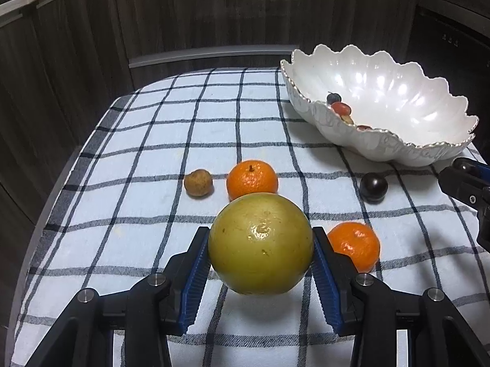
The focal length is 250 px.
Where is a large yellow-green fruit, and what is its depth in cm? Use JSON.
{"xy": [261, 245], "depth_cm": 8.7}
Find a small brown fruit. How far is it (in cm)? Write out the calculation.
Position in the image: (198, 183)
Edge pixels: (185, 188), (212, 178)
Apparent span = √((212 - 185)² + (188 - 178)²) = 29 px
Physical span ≈ 2.7 cm
Distance = focal length · physical span / apparent span = 250 · 2.7 / 29 = 23.3 cm
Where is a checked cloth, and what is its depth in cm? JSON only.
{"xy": [252, 357], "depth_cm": 13.2}
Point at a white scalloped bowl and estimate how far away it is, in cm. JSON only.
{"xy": [419, 123], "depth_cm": 32.2}
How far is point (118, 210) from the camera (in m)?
0.217
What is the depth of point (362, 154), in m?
0.247
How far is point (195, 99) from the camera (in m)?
0.365
